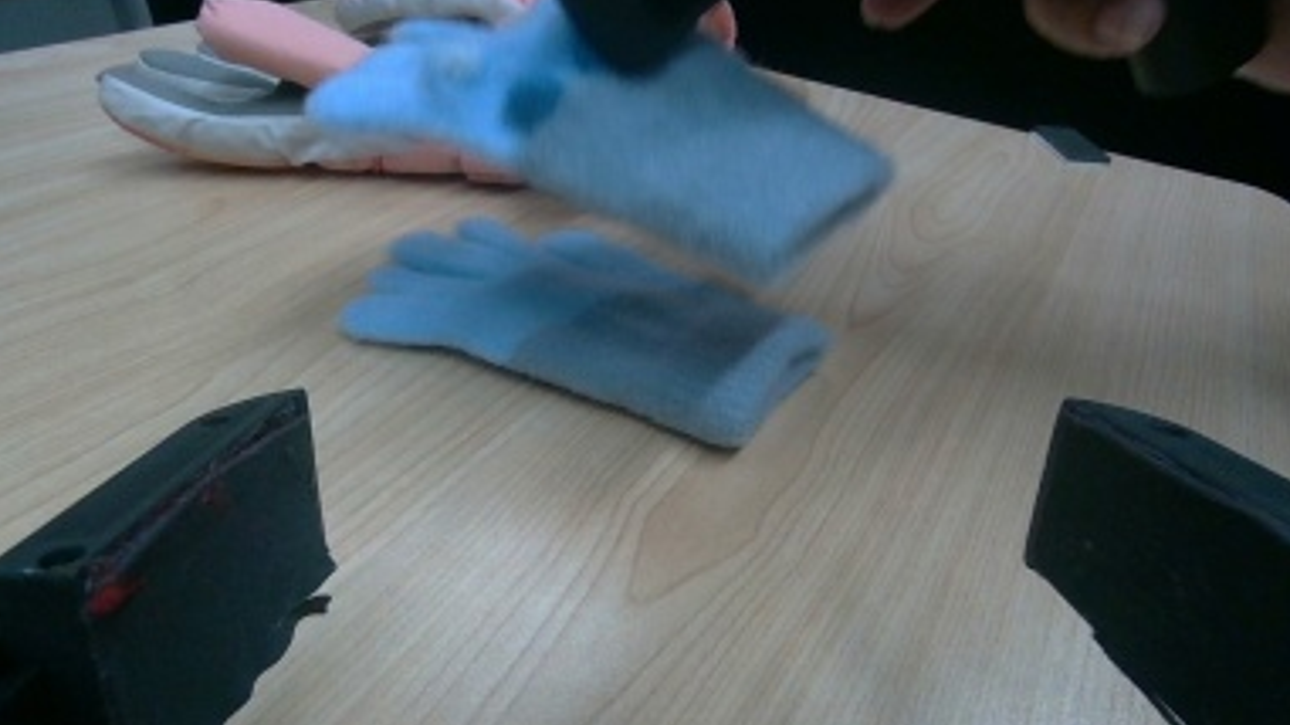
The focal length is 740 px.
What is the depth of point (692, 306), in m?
0.229
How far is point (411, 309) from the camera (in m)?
0.215
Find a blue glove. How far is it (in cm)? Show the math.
Location: (560, 306)
Edges: (390, 262), (796, 382)
Size in pixels = √((796 − 390)² + (382 − 262)²) = 423 px
True size ≈ 13.4 cm
Distance from the camera = focal length × true size ÷ size in pixels = 740 × 13.4 ÷ 423 = 23.4 cm
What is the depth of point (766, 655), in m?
0.143
